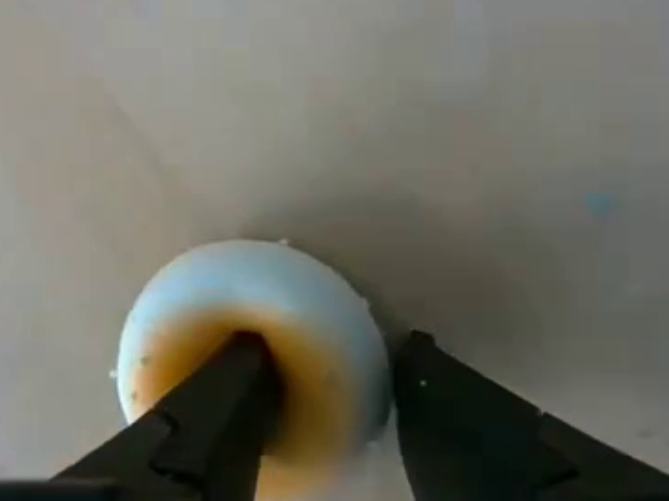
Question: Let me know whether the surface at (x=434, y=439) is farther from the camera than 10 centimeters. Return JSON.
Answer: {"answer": false}

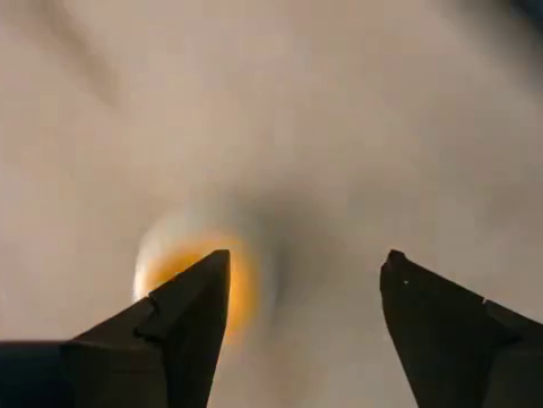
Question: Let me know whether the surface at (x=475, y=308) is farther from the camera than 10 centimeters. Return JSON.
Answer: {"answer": false}

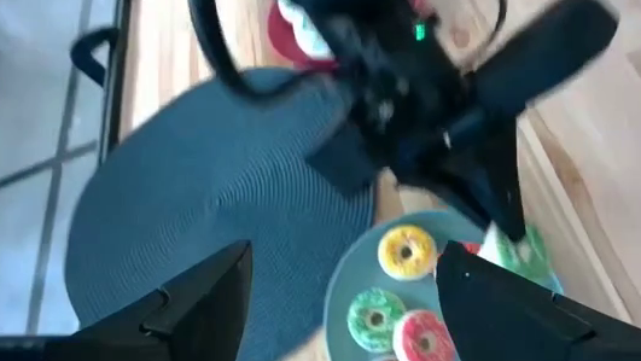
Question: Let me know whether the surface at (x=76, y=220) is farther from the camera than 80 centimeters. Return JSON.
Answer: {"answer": false}

